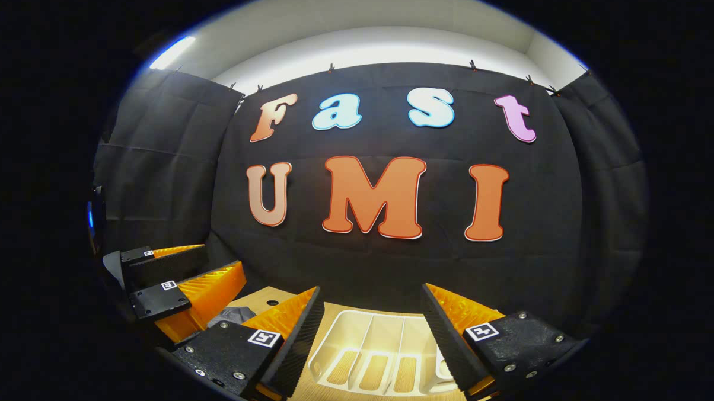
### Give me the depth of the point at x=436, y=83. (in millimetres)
About 613 millimetres.

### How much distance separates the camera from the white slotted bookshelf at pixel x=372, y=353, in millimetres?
About 367 millimetres.

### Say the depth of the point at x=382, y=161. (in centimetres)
About 65.2 centimetres.

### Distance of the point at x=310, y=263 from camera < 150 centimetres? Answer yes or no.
Yes.

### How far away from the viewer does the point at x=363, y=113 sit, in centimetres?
About 69.0 centimetres.

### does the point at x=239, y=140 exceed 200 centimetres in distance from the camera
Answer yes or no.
No.

